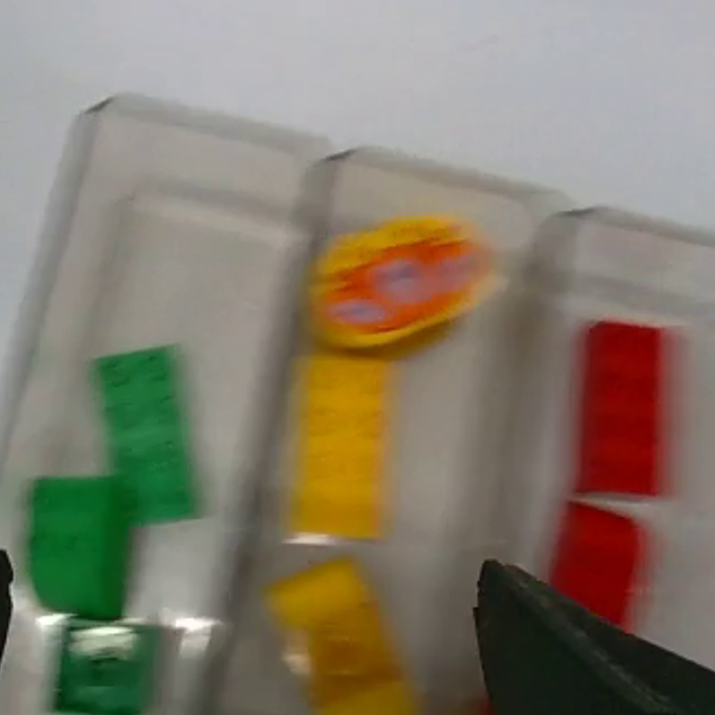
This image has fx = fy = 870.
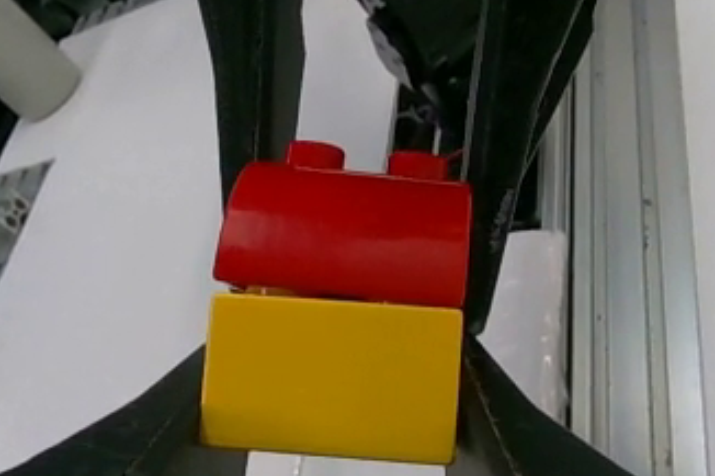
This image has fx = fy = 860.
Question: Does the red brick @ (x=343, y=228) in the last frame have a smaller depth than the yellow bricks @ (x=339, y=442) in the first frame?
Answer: Yes.

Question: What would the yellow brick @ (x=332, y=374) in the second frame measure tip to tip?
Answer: About 0.031 m.

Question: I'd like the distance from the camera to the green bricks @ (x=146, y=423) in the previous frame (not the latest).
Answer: About 0.315 m.

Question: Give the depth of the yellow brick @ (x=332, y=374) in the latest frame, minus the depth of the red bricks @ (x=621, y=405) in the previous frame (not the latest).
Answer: -0.208 m.

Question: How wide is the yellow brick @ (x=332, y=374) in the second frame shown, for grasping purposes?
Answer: About 0.019 m.

